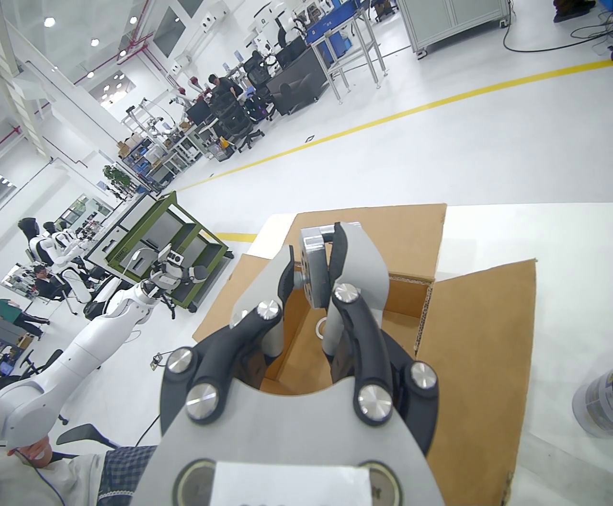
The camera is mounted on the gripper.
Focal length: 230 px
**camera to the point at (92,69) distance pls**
511.3 centimeters from the camera.

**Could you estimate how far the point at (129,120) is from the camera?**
551.3 centimeters or so.

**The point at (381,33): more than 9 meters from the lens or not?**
no

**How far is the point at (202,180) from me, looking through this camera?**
It's about 481.3 centimeters away.

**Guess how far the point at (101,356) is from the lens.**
Close to 53.5 centimeters.

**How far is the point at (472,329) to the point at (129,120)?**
approx 759.0 centimeters

